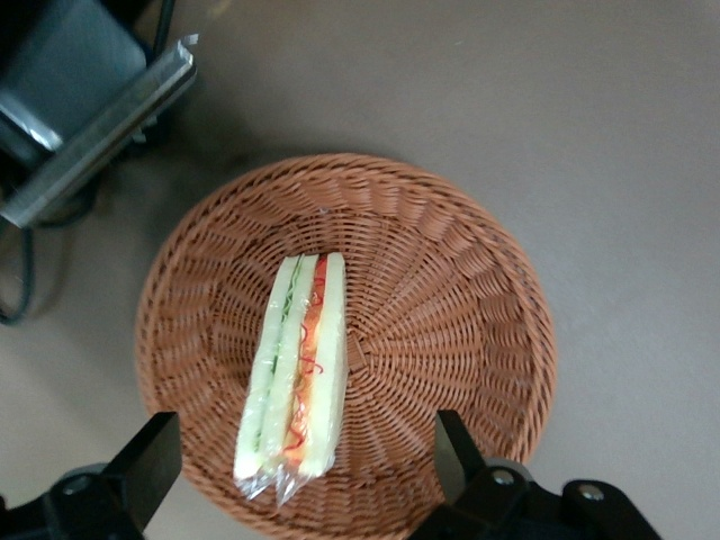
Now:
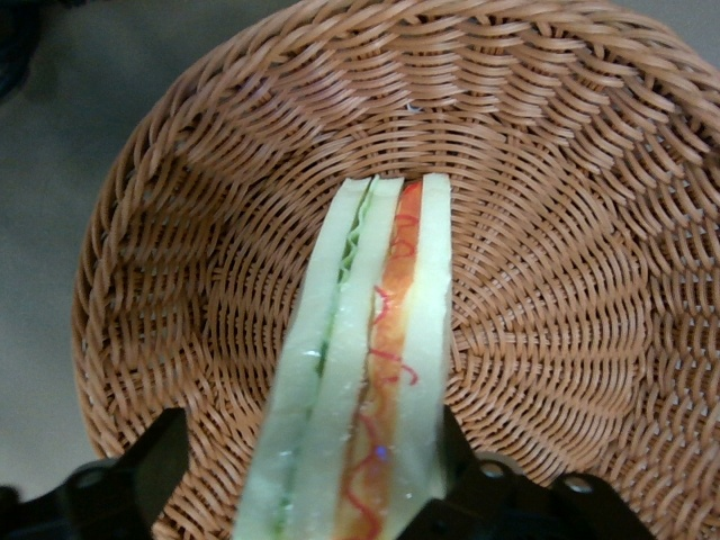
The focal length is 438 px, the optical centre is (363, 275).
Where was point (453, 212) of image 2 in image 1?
[354, 269]
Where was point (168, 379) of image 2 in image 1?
[191, 381]
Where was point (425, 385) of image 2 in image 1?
[326, 373]
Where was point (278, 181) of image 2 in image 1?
[248, 258]
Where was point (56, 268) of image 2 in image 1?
[117, 316]
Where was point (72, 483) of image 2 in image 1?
on the gripper
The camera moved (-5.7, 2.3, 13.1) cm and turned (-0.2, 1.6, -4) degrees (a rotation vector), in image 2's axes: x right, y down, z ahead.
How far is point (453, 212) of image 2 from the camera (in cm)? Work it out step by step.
Match in image 1: (354, 269)
Lens distortion: small
Without the rotation = (354, 269) rotated by (0.2, -1.6, 4) degrees = (342, 266)
Disparity in x = 342 - 453 = -111 px
Pixels from centre = 342 - 363 = -21 px
Depth = (focal length * move right - pixels from centre * move ahead) / disparity = (438 * (-5.7) - (-21) * 13.1) / (-111) = (-2496.6 - (-275.1)) / (-111) = -2221.5 / (-111) = 20.0 cm
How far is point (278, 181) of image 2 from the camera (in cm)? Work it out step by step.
Match in image 1: (248, 258)
Lens distortion: small
Without the rotation = (248, 258) rotated by (0.2, -1.6, 4) degrees = (236, 248)
Disparity in y = 248 - 181 = 67 px
Pixels from centre = 248 - 275 = -27 px
Depth = (focal length * move down - pixels from centre * move ahead) / disparity = (438 * 2.3 - (-27) * 13.1) / 67 = (1007.4 - (-353.7)) / 67 = 1361.1 / 67 = 20.3 cm
